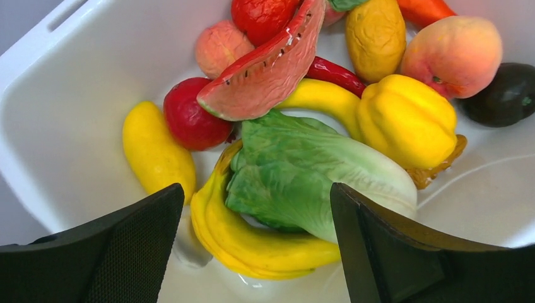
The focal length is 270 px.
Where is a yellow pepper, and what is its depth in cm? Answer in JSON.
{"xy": [402, 119], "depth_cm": 23.4}
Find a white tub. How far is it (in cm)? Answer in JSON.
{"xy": [97, 62], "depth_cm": 22.3}
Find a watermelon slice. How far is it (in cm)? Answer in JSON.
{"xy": [257, 82], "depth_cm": 24.0}
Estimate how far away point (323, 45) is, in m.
0.316
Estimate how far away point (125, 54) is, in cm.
23.5
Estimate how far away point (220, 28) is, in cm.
26.6
